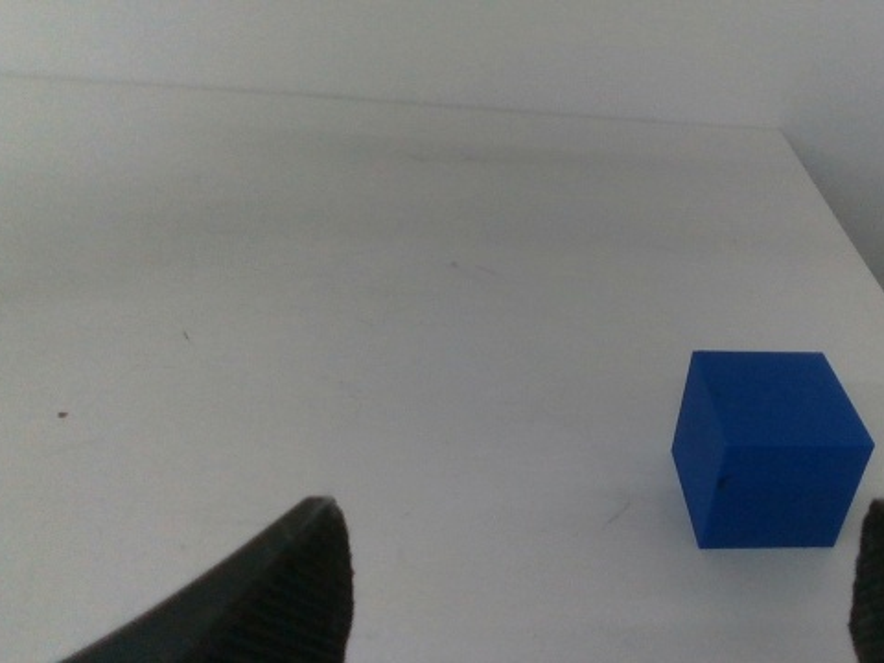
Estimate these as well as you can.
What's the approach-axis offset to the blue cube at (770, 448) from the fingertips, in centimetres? 14.2
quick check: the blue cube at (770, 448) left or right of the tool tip right
